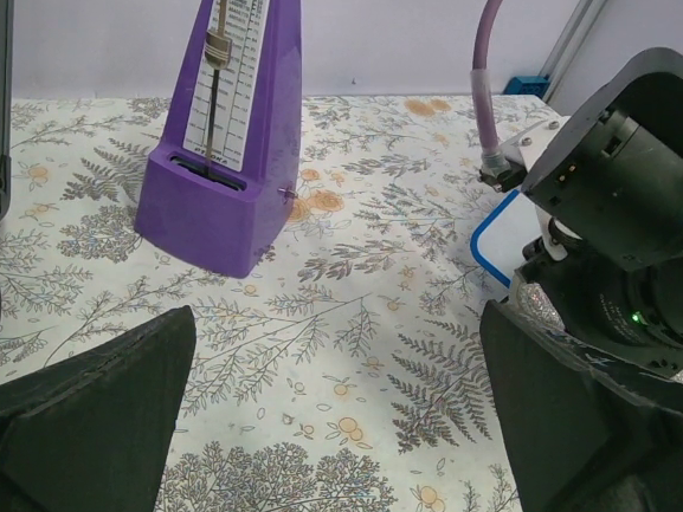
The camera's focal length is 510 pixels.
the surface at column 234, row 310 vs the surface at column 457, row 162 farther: the surface at column 457, row 162
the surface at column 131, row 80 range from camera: 0.51m
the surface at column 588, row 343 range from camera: 0.26m
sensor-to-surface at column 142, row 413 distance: 0.11m
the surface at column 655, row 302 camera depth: 0.21m
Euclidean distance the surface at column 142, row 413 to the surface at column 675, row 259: 0.20m
